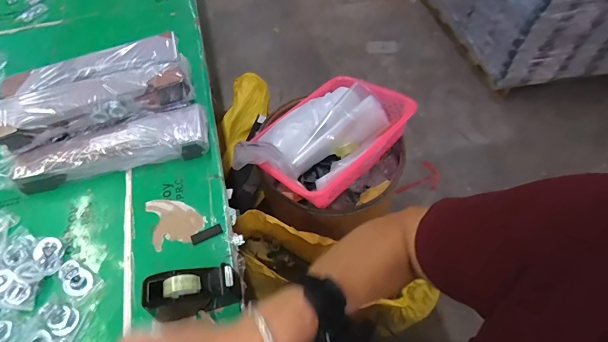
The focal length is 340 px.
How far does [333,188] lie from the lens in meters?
0.69

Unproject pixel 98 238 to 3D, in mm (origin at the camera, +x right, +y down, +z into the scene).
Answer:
(-312, 103, 516)

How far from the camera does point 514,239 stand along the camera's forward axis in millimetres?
277

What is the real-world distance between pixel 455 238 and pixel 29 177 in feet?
2.06

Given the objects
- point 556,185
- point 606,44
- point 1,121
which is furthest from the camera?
point 606,44

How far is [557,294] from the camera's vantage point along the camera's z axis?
0.897ft

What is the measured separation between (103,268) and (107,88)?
28.8cm

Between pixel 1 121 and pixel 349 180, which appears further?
pixel 349 180

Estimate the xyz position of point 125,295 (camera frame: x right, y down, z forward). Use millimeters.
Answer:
(-250, 174, 474)

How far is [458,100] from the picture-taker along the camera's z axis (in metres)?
1.39

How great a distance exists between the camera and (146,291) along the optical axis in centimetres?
41.8

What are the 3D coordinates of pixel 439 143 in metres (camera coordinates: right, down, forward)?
(0.534, -0.110, 1.343)

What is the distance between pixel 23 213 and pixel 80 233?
0.382 ft

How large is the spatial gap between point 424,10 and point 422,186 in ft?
3.08

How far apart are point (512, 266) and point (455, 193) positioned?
108.9 cm

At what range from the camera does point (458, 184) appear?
1305 millimetres

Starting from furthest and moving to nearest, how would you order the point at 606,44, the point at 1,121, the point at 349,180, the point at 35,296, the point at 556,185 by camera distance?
the point at 606,44, the point at 349,180, the point at 1,121, the point at 35,296, the point at 556,185

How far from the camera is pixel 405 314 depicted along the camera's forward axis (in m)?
0.77

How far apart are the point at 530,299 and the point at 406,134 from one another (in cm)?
113.0

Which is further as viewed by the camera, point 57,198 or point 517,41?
point 517,41

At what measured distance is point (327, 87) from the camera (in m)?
0.86

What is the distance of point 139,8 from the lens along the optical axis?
0.84 metres

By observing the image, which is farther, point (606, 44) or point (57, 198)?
point (606, 44)
